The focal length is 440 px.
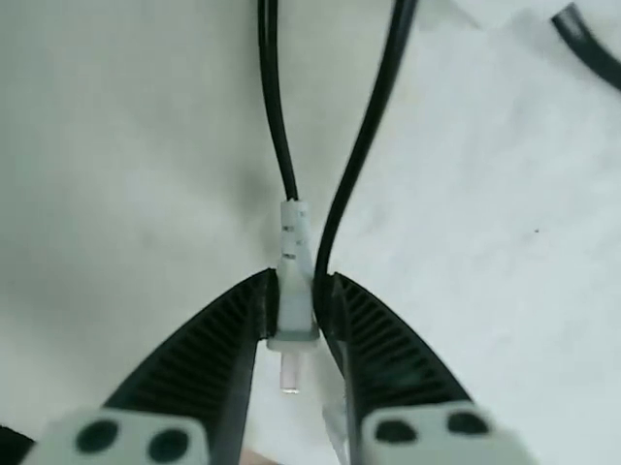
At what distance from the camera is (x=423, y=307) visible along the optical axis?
5.93 inches

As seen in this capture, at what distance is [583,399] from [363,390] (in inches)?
5.08

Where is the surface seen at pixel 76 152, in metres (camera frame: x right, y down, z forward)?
(-0.071, -0.024, 0.129)

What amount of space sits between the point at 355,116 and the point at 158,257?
0.08 meters

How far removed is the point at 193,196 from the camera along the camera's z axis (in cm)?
13.4

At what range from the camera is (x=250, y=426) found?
0.610ft

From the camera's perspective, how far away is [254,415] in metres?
0.18

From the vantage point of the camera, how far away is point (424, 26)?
10.9 centimetres

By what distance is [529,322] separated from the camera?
15.2 cm

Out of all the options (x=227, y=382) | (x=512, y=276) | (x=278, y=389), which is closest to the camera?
(x=227, y=382)

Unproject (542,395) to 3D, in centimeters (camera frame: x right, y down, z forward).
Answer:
(8.6, 6.3, 16.9)

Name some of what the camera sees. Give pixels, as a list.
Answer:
- white two-prong plug [290,247]

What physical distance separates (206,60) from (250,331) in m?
0.07

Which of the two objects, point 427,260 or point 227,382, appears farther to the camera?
point 427,260

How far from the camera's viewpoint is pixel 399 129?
0.399 feet

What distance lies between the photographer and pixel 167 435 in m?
0.07

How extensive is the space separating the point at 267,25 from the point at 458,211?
75 mm

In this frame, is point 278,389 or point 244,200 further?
point 278,389
